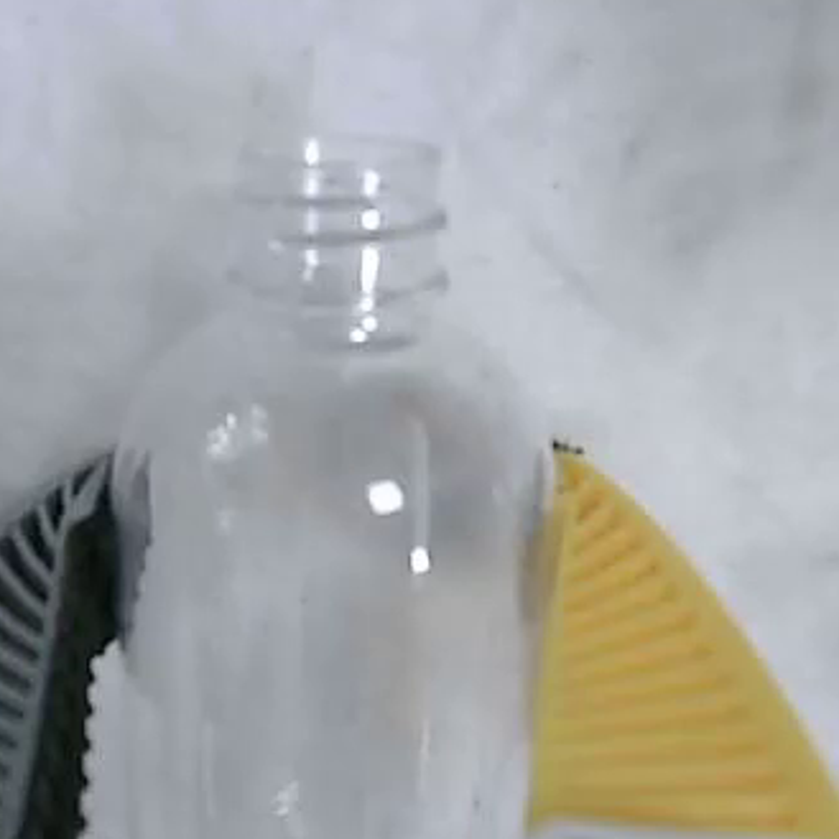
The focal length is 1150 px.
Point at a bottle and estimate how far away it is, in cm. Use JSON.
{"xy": [332, 478], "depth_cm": 13.7}
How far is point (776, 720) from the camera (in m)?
0.099
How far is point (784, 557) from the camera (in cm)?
13.4
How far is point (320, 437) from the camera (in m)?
0.137
